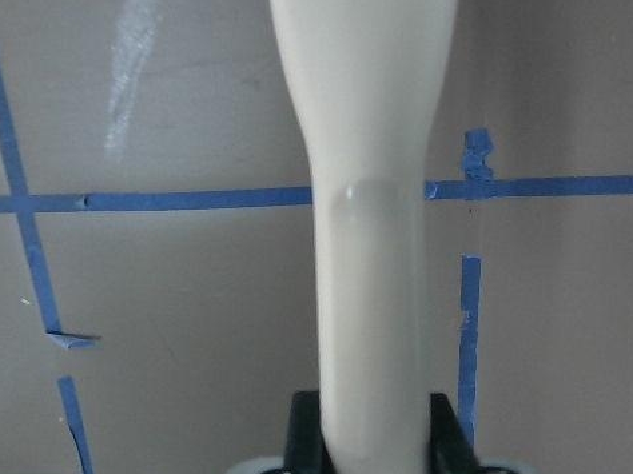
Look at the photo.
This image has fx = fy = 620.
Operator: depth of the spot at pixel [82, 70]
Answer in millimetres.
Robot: 306 mm
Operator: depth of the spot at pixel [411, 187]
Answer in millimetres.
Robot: 125 mm
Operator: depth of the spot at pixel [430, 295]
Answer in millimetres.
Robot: 340 mm
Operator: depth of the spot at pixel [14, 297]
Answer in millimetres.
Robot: 359 mm
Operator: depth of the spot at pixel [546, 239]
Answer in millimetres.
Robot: 323 mm
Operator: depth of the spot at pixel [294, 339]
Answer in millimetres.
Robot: 357 mm
